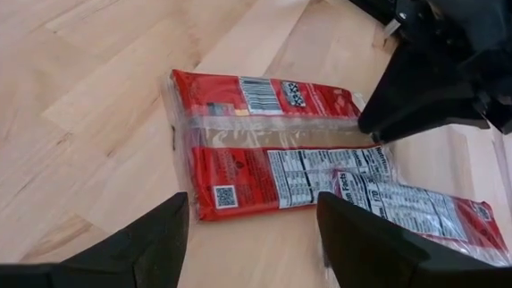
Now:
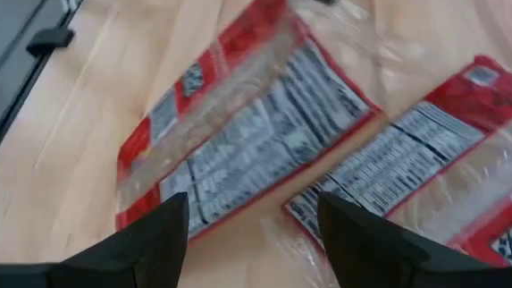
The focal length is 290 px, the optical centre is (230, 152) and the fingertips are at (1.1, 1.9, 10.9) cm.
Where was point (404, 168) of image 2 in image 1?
[420, 217]
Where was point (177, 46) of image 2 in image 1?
[240, 35]
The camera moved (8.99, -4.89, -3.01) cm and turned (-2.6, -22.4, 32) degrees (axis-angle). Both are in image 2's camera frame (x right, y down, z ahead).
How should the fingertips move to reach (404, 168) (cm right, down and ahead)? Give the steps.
Match in image 1: (420, 217)
Lens distortion: small
With the camera's turn undone = (420, 217) rotated by (2.6, 22.4, -32) degrees = (654, 26)
Shift in x = 654 - 404 = 250 px
Pixels from centre = 654 - 230 = 424 px
Depth = (focal length * move right - pixels from centre * move ahead) / shift = (290 * 8.99 - 424 * (-3.01)) / 250 = (2607.1 - (-1276.24)) / 250 = 3883.34 / 250 = 15.5 cm
Right of the camera = (x - centre x) * depth / focal length = (404 - 230) * 15.5 / 290 = 9.3 cm
Down from the camera = (y - centre y) * depth / focal length = (168 - 152) * 15.5 / 290 = 0.9 cm
From the fingertips = (right, down, depth) - fingertips = (9.3, 0.9, 15.5) - (1.1, 1.9, 10.9) = (8.2, -1.0, 4.6) cm
Would closing now pinch that exact spot? no
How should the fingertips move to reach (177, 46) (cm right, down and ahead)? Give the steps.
Match in image 1: (240, 35)
Lens distortion: small
With the camera's turn undone = (240, 35) rotated by (2.6, 22.4, -32) degrees = (281, -5)
Shift in x = 281 - 177 = 104 px
Pixels from centre = 281 - 230 = 51 px
Depth = (focal length * move right - pixels from centre * move ahead) / shift = (290 * 8.99 - 51 * (-3.01)) / 104 = (2607.1 - (-153.51)) / 104 = 2760.61 / 104 = 26.5 cm
Right of the camera = (x - centre x) * depth / focal length = (177 - 230) * 26.5 / 290 = -4.8 cm
Down from the camera = (y - centre y) * depth / focal length = (46 - 152) * 26.5 / 290 = -9.7 cm
From the fingertips = (right, down, depth) - fingertips = (-4.8, -9.7, 26.5) - (1.1, 1.9, 10.9) = (-5.9, -11.6, 15.6) cm
Would closing now pinch that exact spot? no
